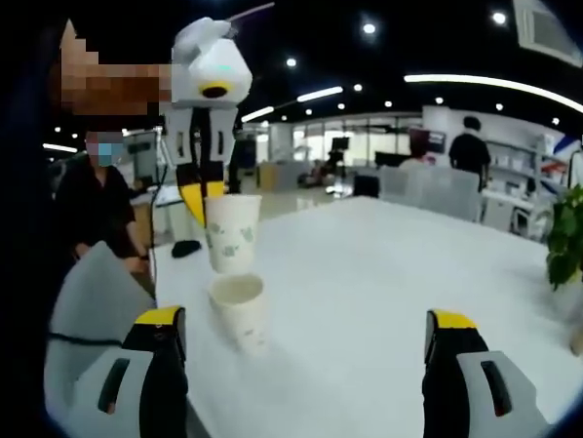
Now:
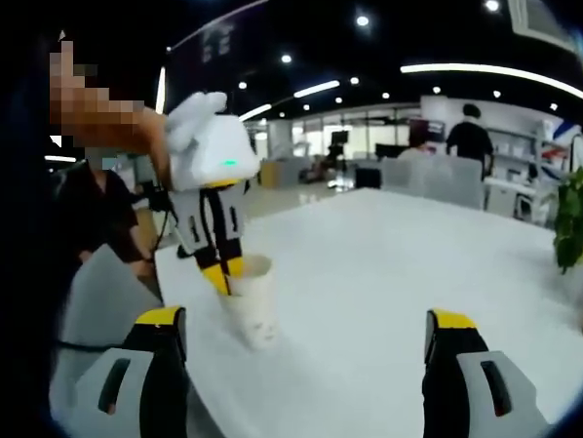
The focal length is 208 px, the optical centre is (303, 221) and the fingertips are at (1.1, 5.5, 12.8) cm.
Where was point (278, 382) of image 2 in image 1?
[267, 387]
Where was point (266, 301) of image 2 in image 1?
[258, 309]
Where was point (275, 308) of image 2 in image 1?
[267, 315]
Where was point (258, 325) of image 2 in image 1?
[249, 331]
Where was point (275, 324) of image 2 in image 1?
[266, 330]
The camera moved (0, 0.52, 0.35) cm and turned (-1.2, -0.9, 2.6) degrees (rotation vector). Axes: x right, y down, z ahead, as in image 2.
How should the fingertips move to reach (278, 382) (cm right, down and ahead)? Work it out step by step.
Same point in image 1: (267, 387)
Lens distortion: too large to triangulate
Depth by eye ≈ 19.5 cm
Right of the camera ≈ -3.1 cm
Down from the camera ≈ 19.7 cm
Offset = (right, down, depth) - fingertips = (-3.1, 19.7, 19.5) - (1.1, 5.5, 12.8) = (-4.2, 14.2, 6.7) cm
Would closing now pinch that exact spot? no
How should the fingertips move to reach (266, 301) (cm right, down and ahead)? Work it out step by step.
Same point in image 1: (258, 309)
Lens distortion: small
Corrected for the turn = (258, 309) rotated by (1.2, 0.9, -2.6) degrees = (266, 305)
Disparity in y = 305 - 301 = 4 px, too small to triangulate
Depth by eye ≈ 22.2 cm
Right of the camera ≈ -4.2 cm
Down from the camera ≈ 9.2 cm
Offset = (right, down, depth) - fingertips = (-4.2, 9.2, 22.2) - (1.1, 5.5, 12.8) = (-5.3, 3.7, 9.4) cm
Would closing now pinch that exact spot? no
